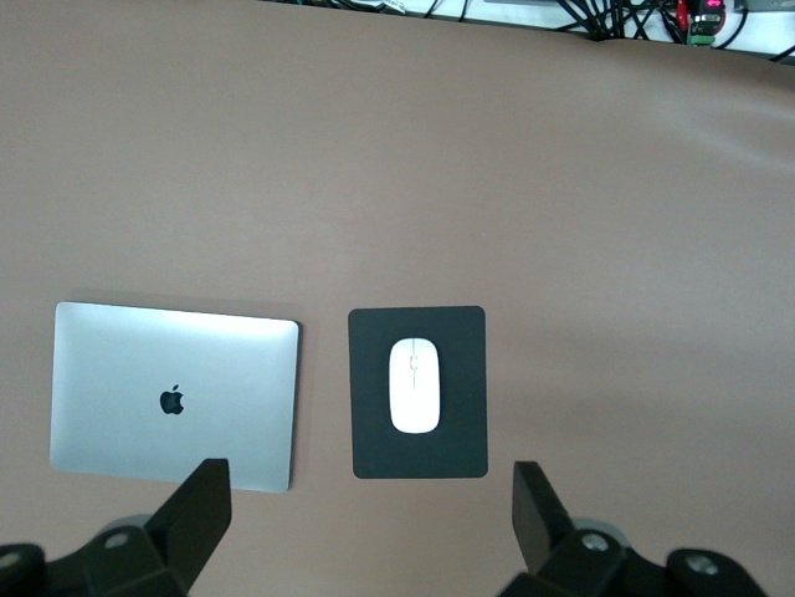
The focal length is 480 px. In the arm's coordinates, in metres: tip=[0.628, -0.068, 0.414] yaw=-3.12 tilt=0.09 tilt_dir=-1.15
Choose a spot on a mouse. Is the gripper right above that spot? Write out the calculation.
Mouse: at (413, 357)
Where the gripper would land: (405, 355)
Error right in the image ≈ 0.009 m
Error up in the image ≈ -0.002 m
Image right, in the arm's axes = (cos(yaw), sin(yaw)) = (cos(-3.12), sin(-3.12)) = (-1.000, -0.022)
Image up, in the arm's axes = (-sin(yaw), cos(yaw)) = (0.022, -1.000)
Move = error right * image right + error up * image up = 0.009 * (-1.000, -0.022) + (-0.002) * (0.022, -1.000) = (-0.009, 0.002) m
New position = tip + move = (0.628, -0.068) + (-0.009, 0.002) = (0.619, -0.066) m
Length of the move = sqrt((-0.009)^2 + 0.002^2) = 0.009 m
Lined up (within 0.02 m)? 0.009 < 0.02, so yes
